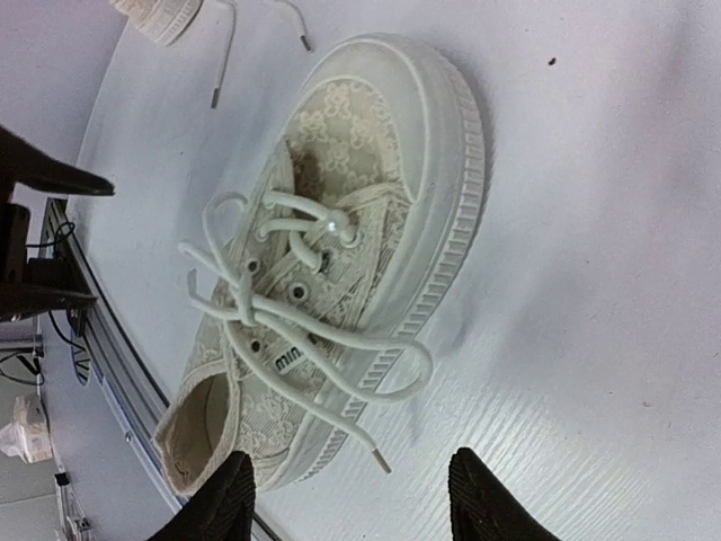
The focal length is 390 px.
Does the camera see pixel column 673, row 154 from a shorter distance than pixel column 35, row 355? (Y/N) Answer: Y
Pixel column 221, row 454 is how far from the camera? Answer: approx. 6.1 inches
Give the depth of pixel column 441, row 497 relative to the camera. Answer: approx. 6.7 inches
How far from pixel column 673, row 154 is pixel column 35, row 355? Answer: approx. 37.8 inches
